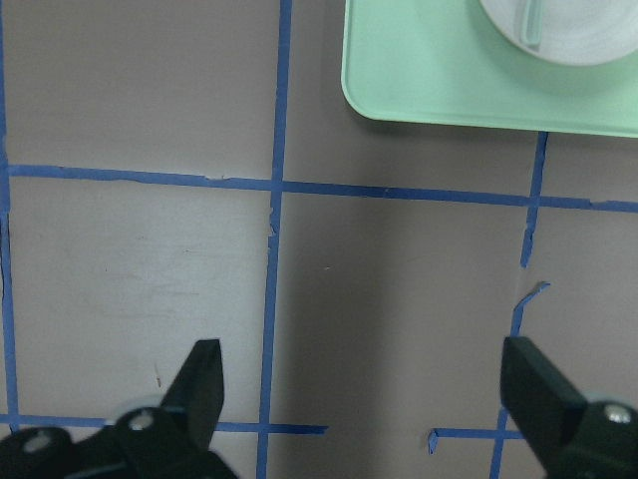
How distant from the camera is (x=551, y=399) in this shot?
0.365ft

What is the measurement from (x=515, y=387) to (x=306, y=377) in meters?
0.338

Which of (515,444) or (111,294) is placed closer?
(111,294)

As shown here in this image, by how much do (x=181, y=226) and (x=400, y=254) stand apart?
0.658ft

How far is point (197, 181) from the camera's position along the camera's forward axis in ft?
1.353

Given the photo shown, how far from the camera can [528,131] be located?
0.422 meters

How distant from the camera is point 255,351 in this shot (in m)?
0.443

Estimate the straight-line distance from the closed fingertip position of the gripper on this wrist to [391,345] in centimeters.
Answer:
30.2

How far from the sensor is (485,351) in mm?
456

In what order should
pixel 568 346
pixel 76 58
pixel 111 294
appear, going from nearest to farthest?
pixel 76 58 → pixel 111 294 → pixel 568 346

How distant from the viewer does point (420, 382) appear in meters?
0.458

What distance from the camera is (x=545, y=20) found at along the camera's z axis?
401 millimetres

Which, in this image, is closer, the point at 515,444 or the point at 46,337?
the point at 46,337

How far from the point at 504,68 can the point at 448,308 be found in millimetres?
223

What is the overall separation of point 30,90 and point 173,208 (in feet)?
0.501

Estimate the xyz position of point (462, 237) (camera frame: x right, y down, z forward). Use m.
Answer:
(0.126, -0.001, 0.435)

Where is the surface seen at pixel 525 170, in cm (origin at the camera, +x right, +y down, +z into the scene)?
(18.2, -6.2, 42.7)

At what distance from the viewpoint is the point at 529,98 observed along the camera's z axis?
414 millimetres

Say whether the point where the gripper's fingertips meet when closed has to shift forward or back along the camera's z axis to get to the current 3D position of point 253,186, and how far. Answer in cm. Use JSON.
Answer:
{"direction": "forward", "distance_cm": 25.7}

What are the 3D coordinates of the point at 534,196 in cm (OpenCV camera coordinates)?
(19.2, -3.9, 43.1)

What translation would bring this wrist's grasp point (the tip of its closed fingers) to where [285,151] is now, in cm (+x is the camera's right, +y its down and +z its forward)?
(-4.8, -11.5, 25.4)

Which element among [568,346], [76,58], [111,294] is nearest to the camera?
[76,58]

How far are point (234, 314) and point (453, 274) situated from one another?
20.8cm

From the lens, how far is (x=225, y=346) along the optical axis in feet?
1.444

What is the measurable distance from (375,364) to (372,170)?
0.612 ft

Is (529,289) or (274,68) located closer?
(274,68)

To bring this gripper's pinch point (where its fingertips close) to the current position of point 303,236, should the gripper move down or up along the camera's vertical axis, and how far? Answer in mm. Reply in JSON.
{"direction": "up", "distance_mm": 40}
